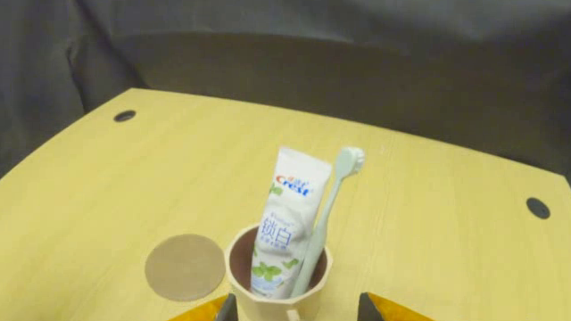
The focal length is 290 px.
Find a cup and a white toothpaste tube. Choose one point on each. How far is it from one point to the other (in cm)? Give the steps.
Cup: pixel (271, 318), depth ≈ 19.2 cm
White toothpaste tube: pixel (302, 173), depth ≈ 18.0 cm
Offset across the image ≈ 12.5 cm
Depth offset = 19.2 - 18.0 = 1.2 cm
Total distance = √(offset across the image² + depth offset²) = √(12.5² + 1.2²) = 12.6 cm
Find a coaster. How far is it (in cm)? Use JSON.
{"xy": [184, 260], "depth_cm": 28.3}
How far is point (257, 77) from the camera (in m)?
0.54
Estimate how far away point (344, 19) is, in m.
0.41
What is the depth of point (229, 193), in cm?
37.2
